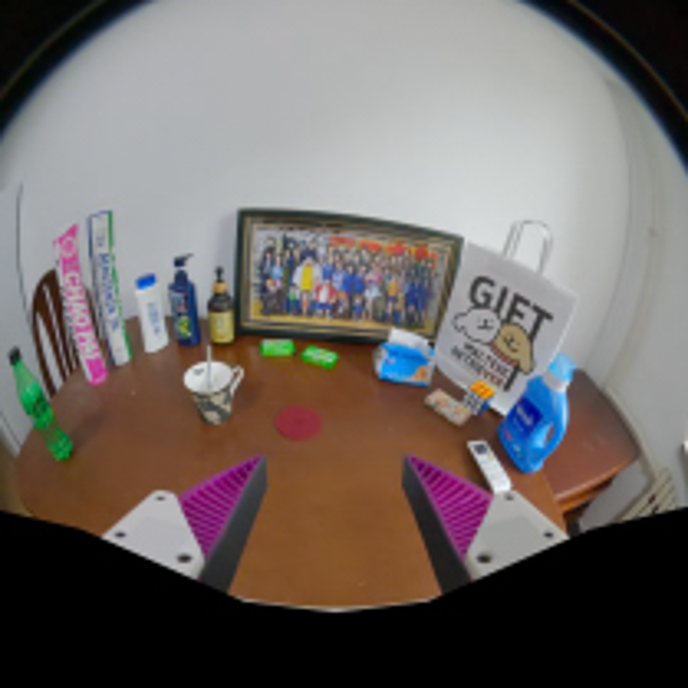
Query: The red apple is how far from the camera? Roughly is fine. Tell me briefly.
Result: The camera can't see the red apple from here.
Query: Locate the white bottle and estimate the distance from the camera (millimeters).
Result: (x=149, y=314), 609 millimeters
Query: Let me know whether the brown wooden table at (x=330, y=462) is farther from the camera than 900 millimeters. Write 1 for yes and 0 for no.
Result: 0
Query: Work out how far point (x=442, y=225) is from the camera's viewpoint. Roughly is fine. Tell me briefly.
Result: It's about 771 millimeters away.
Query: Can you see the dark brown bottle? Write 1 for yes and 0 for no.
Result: 1
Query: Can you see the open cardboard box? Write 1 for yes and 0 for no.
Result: 0
